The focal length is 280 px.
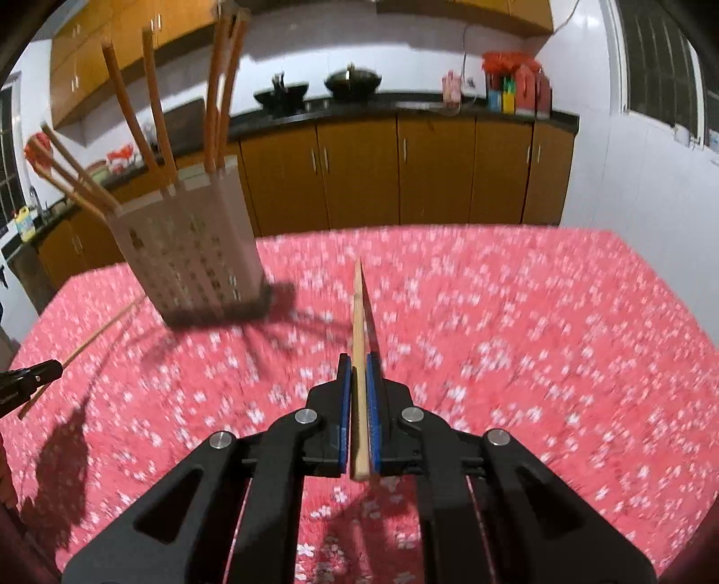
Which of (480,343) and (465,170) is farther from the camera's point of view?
(465,170)

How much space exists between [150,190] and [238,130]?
627 mm

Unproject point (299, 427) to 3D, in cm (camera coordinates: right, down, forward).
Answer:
(-1.7, 3.9, 7.2)

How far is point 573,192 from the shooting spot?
129.8cm

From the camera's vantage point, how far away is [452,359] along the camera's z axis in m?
0.206

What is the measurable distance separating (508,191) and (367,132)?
861 mm

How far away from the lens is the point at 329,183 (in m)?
1.292

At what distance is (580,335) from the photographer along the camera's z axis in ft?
0.667

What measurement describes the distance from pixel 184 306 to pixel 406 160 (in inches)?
49.92

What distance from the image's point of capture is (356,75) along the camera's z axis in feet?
3.655

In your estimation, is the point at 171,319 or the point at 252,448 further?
the point at 171,319

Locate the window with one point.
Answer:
[660,58]

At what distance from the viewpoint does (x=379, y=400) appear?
0.287 feet

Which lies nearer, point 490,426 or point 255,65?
point 490,426

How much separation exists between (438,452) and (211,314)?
0.252 meters

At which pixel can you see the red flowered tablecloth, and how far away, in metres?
[538,336], 0.211 metres

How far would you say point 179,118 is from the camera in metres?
1.314

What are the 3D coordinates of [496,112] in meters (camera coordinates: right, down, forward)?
(0.704, -0.919, 1.079)

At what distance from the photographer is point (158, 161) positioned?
1.071 m
